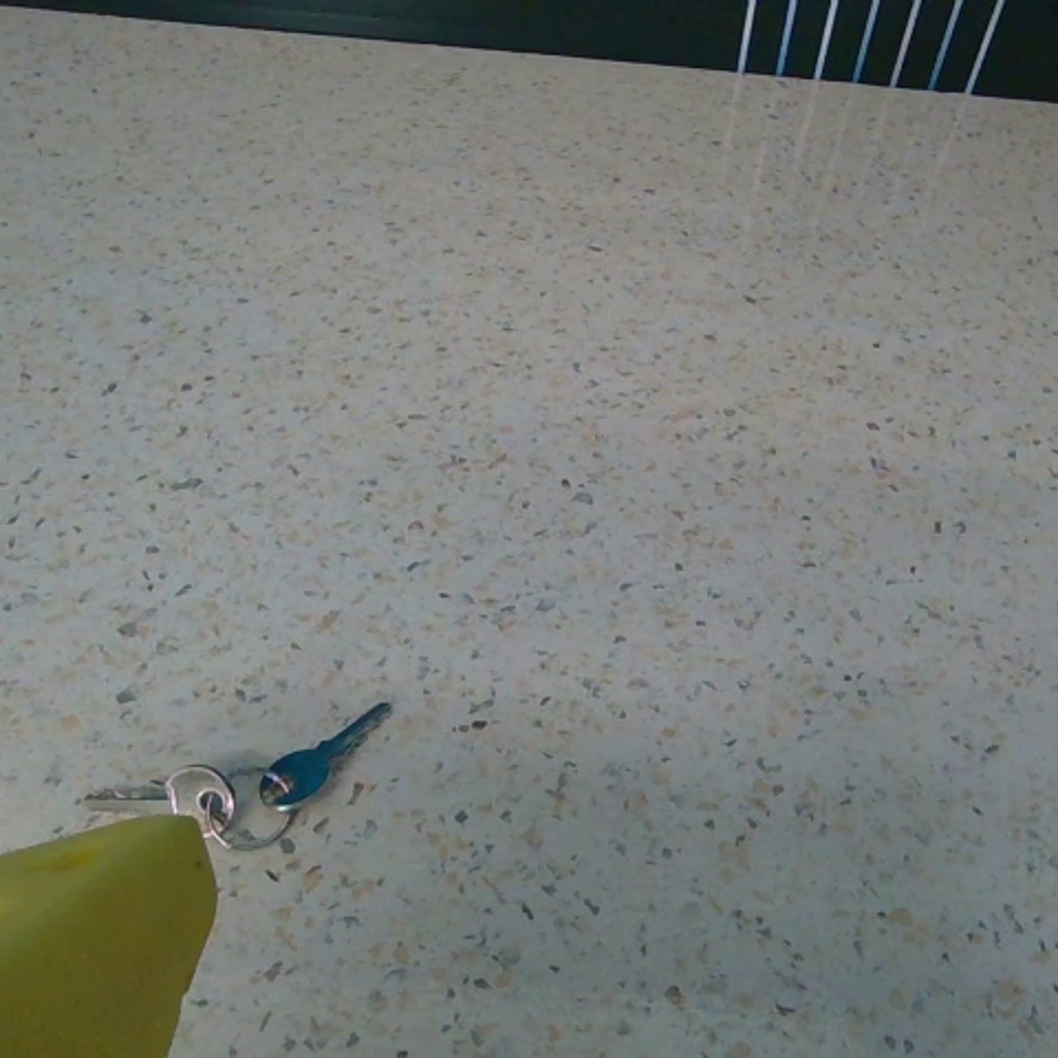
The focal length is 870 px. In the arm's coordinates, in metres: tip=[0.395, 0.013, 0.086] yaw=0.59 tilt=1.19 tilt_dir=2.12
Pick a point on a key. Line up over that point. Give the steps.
Key: at (325, 757)
Where the gripper would land: (594, 1023)
Error right in the picture ~ -0.055 m
Error up in the picture ~ 0.047 m
Picture right, in the arm's axes = (cos(yaw), sin(yaw)) = (cos(0.59), sin(0.59)) = (0.831, 0.556)
Picture up, in the arm's axes = (-sin(yaw), cos(yaw)) = (-0.556, 0.831)
Move = error right * picture right + error up * picture up = -0.055 * (0.831, 0.556) + 0.047 * (-0.556, 0.831) = (-0.072, 0.008) m
Goal = tip + move = (0.395, 0.013) + (-0.072, 0.008) = (0.323, 0.021) m
Distance to move = sqrt((-0.072)**2 + 0.008**2) = 0.072 m
Lined up before moving (within 0.02 m)? 0.072 >= 0.02, so no
